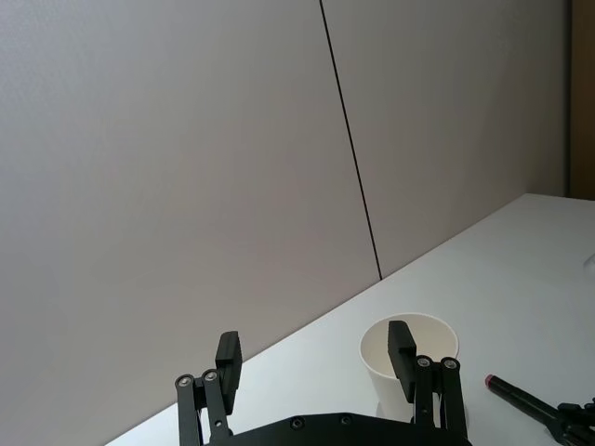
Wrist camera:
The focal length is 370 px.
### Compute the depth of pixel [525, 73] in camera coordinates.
72.1 centimeters

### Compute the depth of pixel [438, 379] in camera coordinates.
15.5 centimeters

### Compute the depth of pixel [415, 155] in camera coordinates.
62.7 centimeters

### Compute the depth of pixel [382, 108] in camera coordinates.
57.7 centimeters

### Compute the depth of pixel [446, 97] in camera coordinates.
63.5 centimeters

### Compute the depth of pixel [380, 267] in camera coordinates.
64.1 centimeters

